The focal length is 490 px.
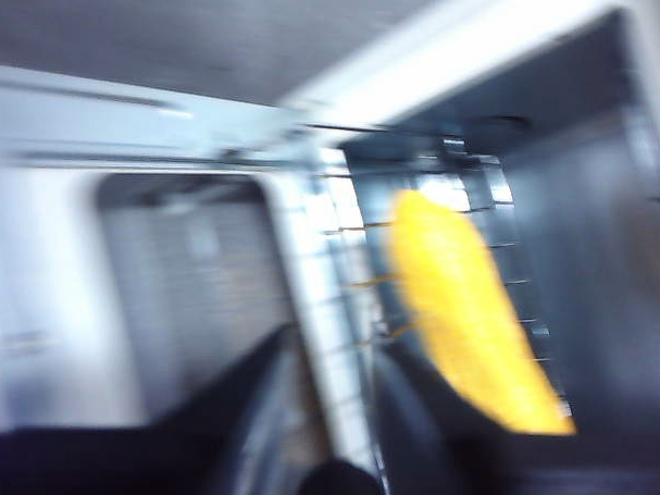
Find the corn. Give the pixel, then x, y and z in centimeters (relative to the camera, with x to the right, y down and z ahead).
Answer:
(465, 309), at (5.7, 2.6, 20.6)

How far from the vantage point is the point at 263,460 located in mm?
78

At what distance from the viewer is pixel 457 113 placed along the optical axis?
24.4 cm

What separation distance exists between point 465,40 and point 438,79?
0.02 m

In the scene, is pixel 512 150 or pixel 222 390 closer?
pixel 222 390

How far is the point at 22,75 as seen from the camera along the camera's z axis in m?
0.19

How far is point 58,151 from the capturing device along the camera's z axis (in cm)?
19.6

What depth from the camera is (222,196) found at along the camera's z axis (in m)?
0.25

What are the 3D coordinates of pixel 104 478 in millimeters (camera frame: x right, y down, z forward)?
(-24, 25, 53)

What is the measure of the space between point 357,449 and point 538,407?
11.0 cm

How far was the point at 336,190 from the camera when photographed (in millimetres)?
262

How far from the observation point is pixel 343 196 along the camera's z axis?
0.26 meters

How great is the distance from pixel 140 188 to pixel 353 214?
105 mm

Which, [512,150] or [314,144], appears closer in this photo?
[314,144]

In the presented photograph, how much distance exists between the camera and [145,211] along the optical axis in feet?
0.72

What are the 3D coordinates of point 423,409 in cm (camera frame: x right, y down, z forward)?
(1.6, 2.8, 8.7)

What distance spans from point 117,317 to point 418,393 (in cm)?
14.8

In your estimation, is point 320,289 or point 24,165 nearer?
point 24,165
